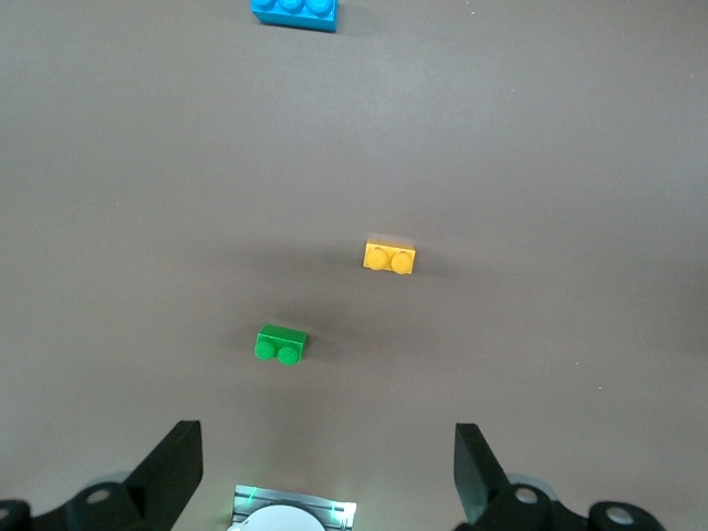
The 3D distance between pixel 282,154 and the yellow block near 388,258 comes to 7.6 inches.
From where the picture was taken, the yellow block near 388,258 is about 21.5 inches away.
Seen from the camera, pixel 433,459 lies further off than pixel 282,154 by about 4.7 inches.
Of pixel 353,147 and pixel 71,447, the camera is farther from pixel 71,447.
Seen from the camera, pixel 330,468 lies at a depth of 27.0 inches.
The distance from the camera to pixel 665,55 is 19.9 inches.
